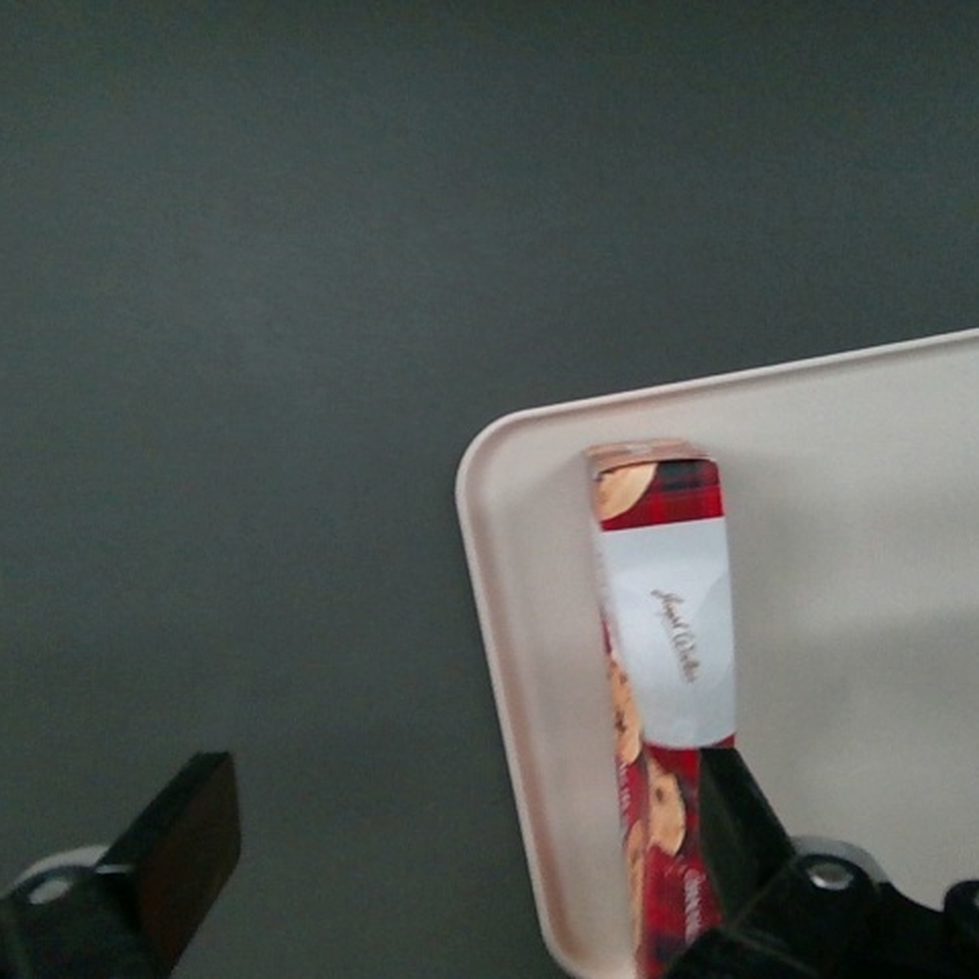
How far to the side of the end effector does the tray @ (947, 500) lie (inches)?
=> 7.0 in to the right to line up with the tray @ (947, 500).
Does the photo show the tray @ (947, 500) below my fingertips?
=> No.
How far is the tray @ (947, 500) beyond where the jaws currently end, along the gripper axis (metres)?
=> Approx. 0.144 m.
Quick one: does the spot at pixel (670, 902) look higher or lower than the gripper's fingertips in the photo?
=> In the photo, the spot at pixel (670, 902) appears lower than the gripper's fingertips.
